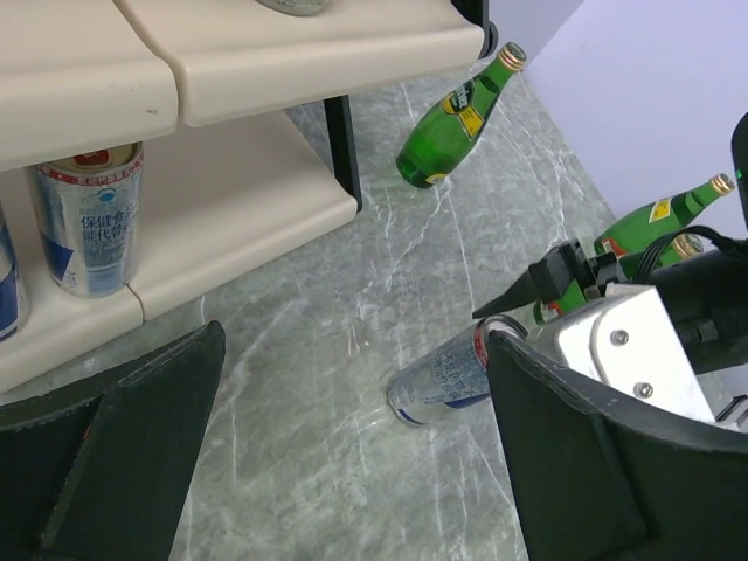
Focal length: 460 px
> What's the distance from the claw tips to the can at column 87, row 193? Tell me briefly.
That's about 16.1 centimetres.
> how far ahead of the gripper tips is the top tier at column 242, row 59 along its axis
Tell me briefly.
The top tier at column 242, row 59 is 10.8 centimetres ahead.
> gripper has to go right for the bottle at column 448, row 131? (Y/N)
Y.
> How far should you strafe to line up with the top tier at column 242, row 59? Tell me briefly.
4.9 centimetres left, roughly.
> fingertips to the bottle at column 448, row 131, forward component along the gripper's axis only? Tell me briefly.
I'd say 36.8 centimetres.
